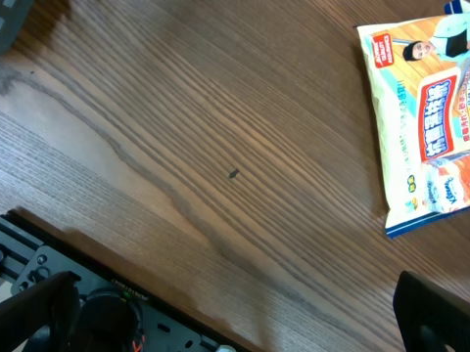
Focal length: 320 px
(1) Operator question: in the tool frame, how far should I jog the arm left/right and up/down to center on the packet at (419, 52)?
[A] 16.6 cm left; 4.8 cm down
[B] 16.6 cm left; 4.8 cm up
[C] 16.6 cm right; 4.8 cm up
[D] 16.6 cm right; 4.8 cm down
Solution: C
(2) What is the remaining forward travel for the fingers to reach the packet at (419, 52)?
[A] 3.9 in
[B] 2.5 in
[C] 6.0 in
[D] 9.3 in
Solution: D
